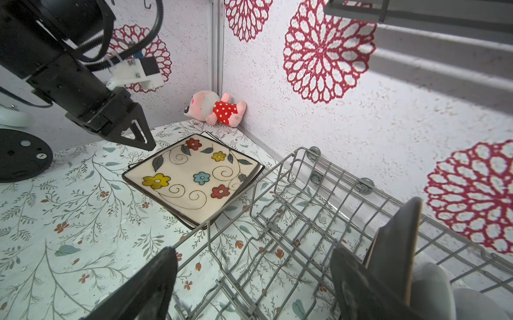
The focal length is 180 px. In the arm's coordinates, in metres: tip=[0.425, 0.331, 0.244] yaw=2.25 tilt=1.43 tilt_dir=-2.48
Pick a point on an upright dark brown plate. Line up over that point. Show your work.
Upright dark brown plate: pixel (394, 238)
Where the gripper would land: below the picture
Error right in the picture ≈ 0.118 m
Error up in the picture ≈ 0.033 m
Picture right, in the arm's axes = (cos(yaw), sin(yaw)) = (cos(2.25), sin(2.25)) = (-0.628, 0.778)
Picture up, in the arm's axes = (-sin(yaw), cos(yaw)) = (-0.778, -0.628)
Move = error right × picture right + error up × picture up = 0.118 × (-0.628, 0.778) + 0.033 × (-0.778, -0.628) = (-0.100, 0.071) m
Goal = tip + move = (0.425, 0.331) + (-0.100, 0.071) = (0.325, 0.402) m
Length of the move = √((-0.100)² + 0.071²) = 0.123 m
Lined up before the move (within 0.02 m)? 0.123 ≥ 0.02, so no
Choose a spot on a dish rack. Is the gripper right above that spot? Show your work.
Dish rack: pixel (305, 207)
Where the gripper would land: below the picture
Error right in the picture ≈ 0.143 m
Error up in the picture ≈ 0.216 m
Picture right, in the arm's axes = (cos(yaw), sin(yaw)) = (cos(2.25), sin(2.25)) = (-0.628, 0.778)
Picture up, in the arm's axes = (-sin(yaw), cos(yaw)) = (-0.778, -0.628)
Move = error right × picture right + error up × picture up = 0.143 × (-0.628, 0.778) + 0.216 × (-0.778, -0.628) = (-0.258, -0.024) m
Goal = tip + move = (0.425, 0.331) + (-0.258, -0.024) = (0.167, 0.307) m
Length of the move = √((-0.258)² + (-0.024)²) = 0.259 m
Lined up (within 0.02 m)? 0.259 ≥ 0.02, so no
